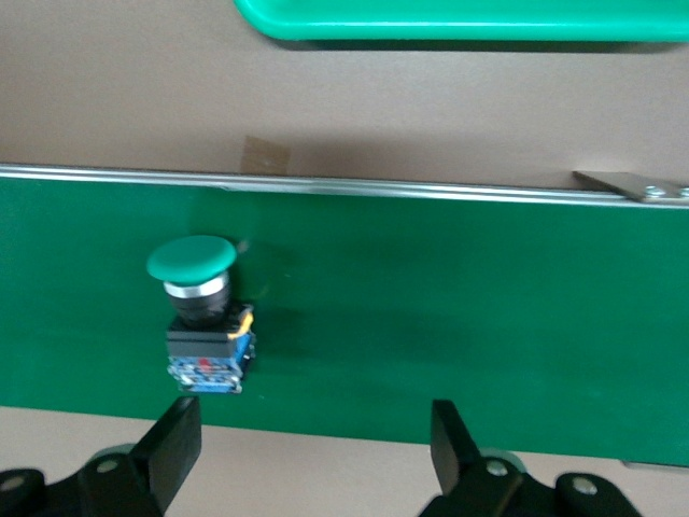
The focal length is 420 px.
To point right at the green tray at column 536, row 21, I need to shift 10.3 cm right and 17.0 cm up.
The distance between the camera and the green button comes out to 18.6 cm.
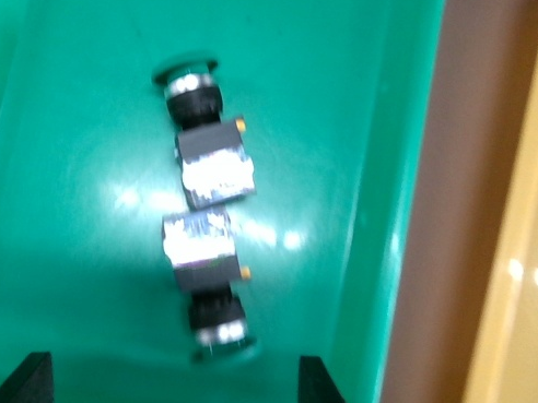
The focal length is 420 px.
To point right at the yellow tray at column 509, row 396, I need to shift 18.6 cm right and 5.6 cm down.
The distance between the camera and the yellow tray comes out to 24.3 cm.
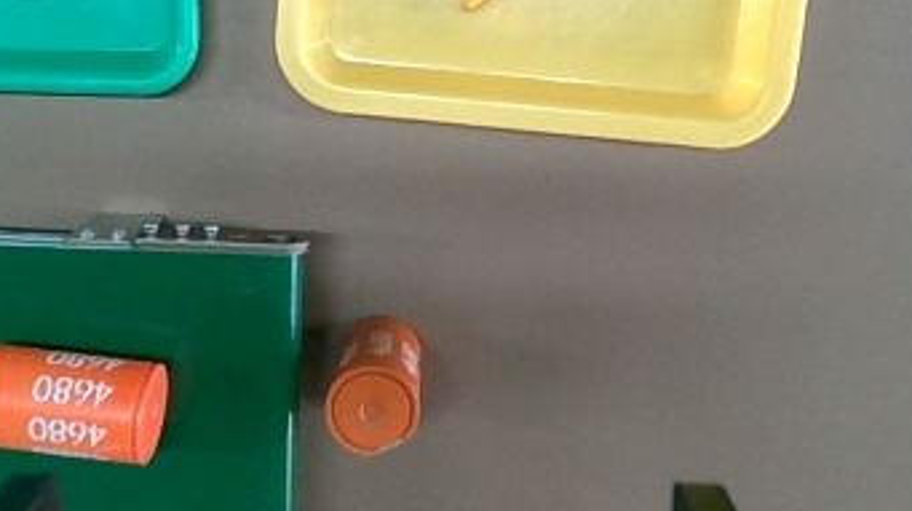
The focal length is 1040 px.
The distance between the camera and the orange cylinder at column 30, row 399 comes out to 47.6 cm.
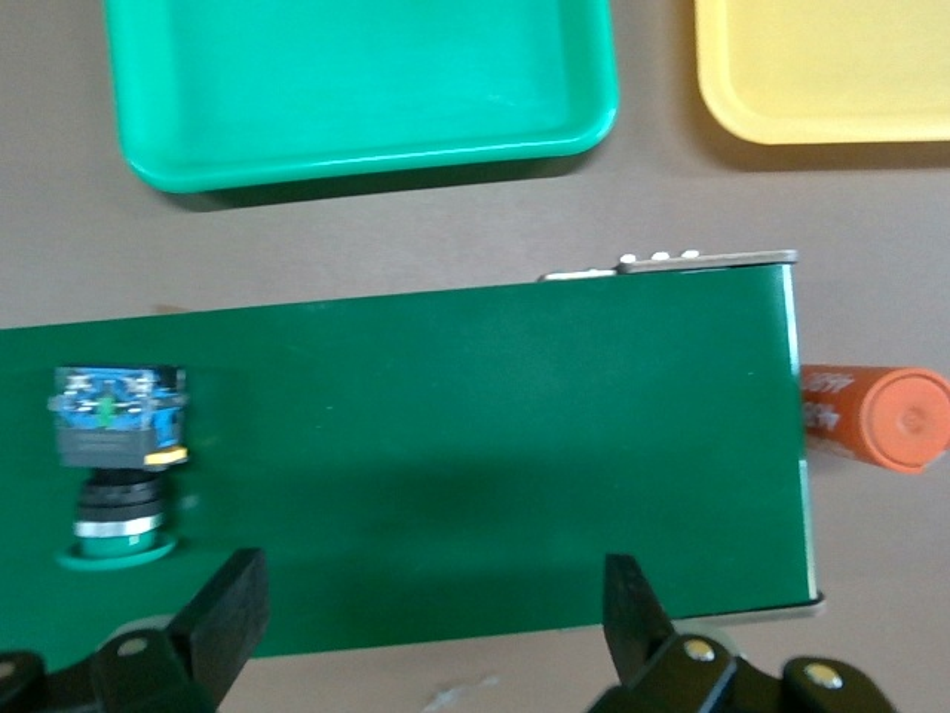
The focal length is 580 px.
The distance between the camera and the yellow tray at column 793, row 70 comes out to 31.5 cm.
